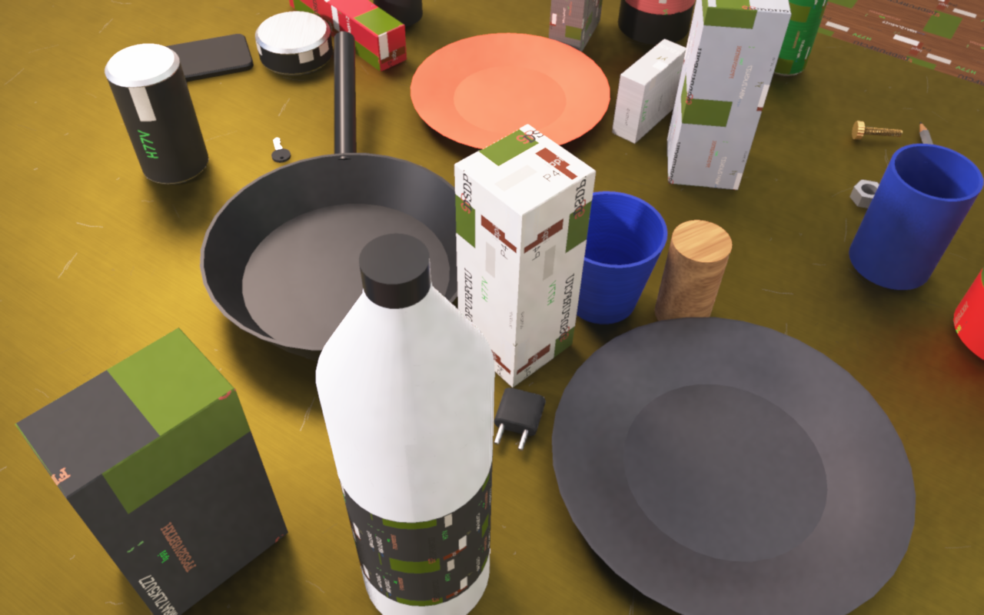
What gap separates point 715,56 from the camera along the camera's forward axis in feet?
2.473

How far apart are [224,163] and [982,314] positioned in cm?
71.6

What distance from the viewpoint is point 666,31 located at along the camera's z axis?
102.1 centimetres

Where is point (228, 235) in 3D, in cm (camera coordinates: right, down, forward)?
(-23.6, -6.5, 77.0)

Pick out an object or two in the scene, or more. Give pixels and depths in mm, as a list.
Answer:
- plate (509, 89): 963 mm
- mug (912, 217): 718 mm

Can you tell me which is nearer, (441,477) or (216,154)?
(441,477)

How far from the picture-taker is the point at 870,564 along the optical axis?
58.7 cm

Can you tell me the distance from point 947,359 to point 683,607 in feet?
1.130

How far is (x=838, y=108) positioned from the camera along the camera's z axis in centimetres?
95.5

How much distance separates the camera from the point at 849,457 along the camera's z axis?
652 millimetres

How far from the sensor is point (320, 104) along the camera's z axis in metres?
0.947

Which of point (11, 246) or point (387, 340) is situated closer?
point (387, 340)

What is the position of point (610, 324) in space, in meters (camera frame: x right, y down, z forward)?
(0.103, 0.014, 0.747)

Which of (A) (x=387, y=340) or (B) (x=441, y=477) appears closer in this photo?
(A) (x=387, y=340)

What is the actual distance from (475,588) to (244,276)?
1.203ft

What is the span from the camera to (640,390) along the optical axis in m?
0.693

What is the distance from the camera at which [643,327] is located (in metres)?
0.715

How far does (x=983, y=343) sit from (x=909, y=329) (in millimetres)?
58
